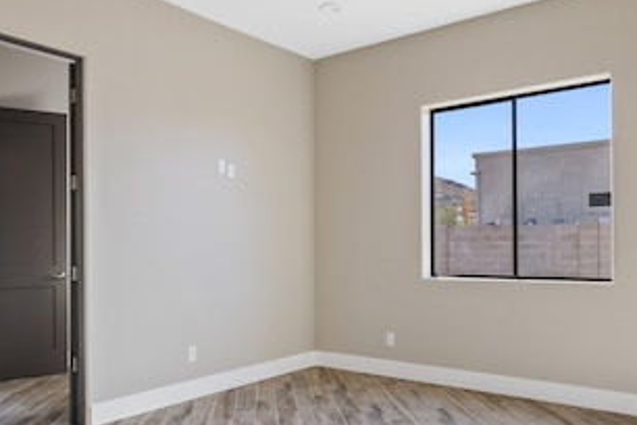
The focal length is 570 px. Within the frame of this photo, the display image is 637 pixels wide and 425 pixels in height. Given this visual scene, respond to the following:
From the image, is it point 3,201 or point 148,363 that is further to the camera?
point 3,201

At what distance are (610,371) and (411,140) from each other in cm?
257

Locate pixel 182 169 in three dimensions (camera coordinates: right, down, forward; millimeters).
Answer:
(-1104, -334, 4713)

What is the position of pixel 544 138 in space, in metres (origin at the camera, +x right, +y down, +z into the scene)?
(1.87, -0.60, 4.70)

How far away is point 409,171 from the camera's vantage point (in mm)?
5327

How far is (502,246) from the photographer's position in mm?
4884

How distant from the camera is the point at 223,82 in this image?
16.9 feet

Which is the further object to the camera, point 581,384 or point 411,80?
point 411,80

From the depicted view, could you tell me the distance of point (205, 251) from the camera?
4.85 metres

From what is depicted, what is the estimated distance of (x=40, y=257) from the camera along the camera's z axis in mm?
5590

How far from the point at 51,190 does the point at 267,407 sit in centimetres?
314

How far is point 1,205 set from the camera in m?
5.43

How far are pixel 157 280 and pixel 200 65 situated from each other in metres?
1.85

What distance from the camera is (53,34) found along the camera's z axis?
12.9 feet

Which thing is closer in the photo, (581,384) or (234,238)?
(581,384)

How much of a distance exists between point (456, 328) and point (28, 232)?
163 inches

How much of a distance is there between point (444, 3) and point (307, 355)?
349 cm

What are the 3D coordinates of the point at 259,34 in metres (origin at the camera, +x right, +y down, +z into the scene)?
(-0.54, -1.62, 5.39)

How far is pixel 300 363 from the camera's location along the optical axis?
5658mm

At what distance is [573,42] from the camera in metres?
4.40

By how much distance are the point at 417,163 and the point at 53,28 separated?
10.1ft
